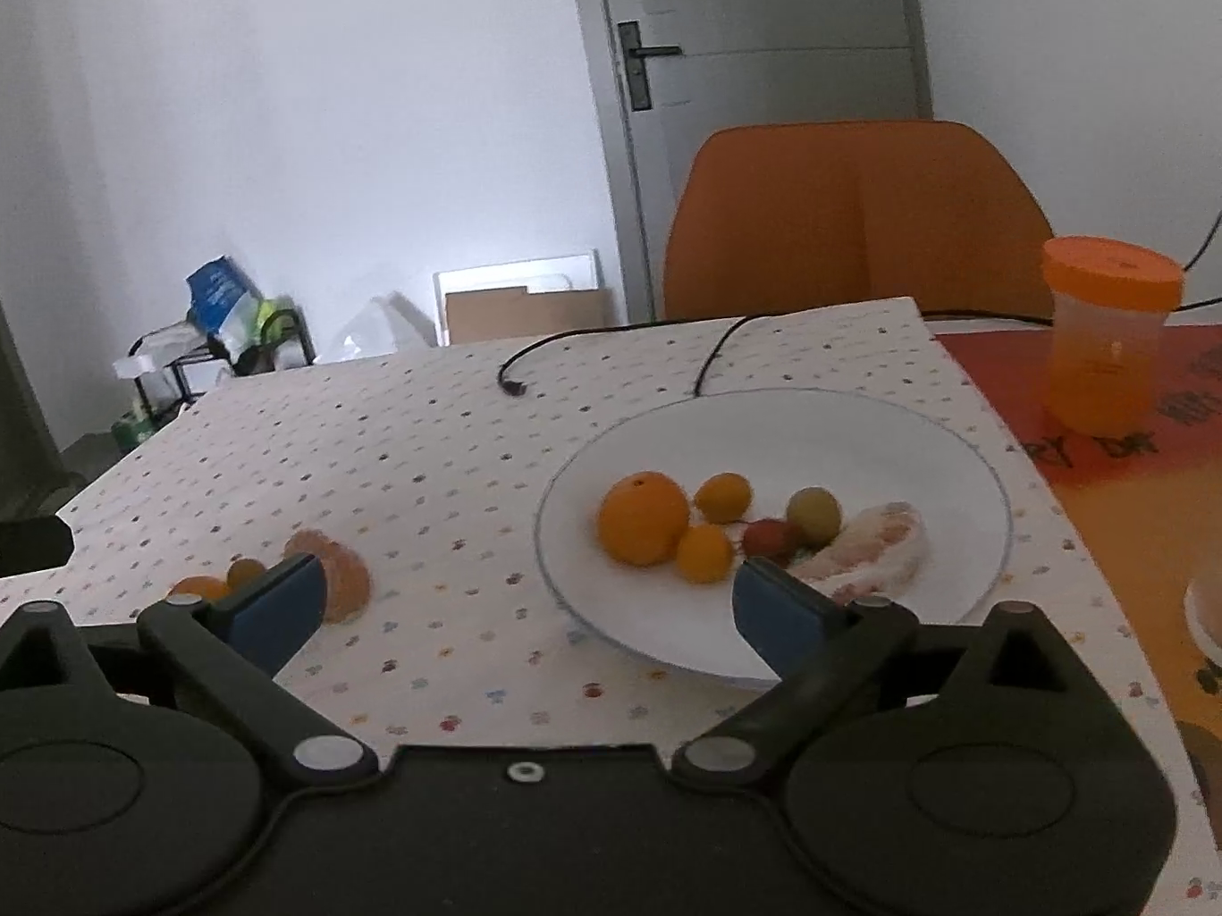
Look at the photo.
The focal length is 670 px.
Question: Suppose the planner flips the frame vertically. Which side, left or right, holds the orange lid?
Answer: right

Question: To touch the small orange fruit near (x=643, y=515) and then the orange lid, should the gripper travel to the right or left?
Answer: right

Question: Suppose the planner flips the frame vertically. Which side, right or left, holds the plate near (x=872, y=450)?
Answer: right

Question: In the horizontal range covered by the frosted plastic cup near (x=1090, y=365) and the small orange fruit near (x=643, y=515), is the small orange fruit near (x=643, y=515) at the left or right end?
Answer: left

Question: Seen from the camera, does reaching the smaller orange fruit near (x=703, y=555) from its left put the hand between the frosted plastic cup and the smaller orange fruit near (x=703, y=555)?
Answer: no

